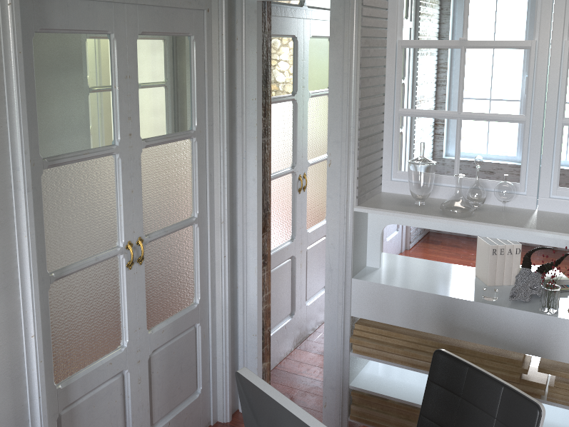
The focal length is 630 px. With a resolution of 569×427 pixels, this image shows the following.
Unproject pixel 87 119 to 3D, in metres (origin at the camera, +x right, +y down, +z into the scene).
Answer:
(-0.73, -0.35, 2.31)

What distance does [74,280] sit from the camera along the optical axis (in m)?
2.38

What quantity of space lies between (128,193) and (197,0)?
921 mm

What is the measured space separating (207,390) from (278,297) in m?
0.79

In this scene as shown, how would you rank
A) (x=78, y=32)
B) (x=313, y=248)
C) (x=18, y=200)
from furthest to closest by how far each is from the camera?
(x=313, y=248), (x=78, y=32), (x=18, y=200)

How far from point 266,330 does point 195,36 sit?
1.64 m

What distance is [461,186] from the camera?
2740 millimetres

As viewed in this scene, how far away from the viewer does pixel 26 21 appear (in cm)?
200

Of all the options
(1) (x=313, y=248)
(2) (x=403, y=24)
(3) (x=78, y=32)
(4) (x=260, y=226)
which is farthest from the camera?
(1) (x=313, y=248)

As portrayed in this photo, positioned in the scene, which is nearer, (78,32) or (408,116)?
(78,32)

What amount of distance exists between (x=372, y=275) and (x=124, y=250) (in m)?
1.16

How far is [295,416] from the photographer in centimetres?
128

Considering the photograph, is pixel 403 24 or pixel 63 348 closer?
pixel 63 348

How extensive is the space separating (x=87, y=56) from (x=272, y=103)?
4.61 feet

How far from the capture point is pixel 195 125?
2892mm

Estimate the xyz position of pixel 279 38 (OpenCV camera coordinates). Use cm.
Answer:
(-3, -98, 349)

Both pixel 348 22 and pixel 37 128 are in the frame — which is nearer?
pixel 37 128

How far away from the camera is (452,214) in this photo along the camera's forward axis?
107 inches

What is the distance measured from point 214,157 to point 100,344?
100 centimetres

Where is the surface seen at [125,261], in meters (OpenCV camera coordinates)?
(-0.65, 0.19, 2.59)

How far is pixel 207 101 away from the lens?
2.92 m

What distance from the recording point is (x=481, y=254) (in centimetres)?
296

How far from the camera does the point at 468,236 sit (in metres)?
6.53
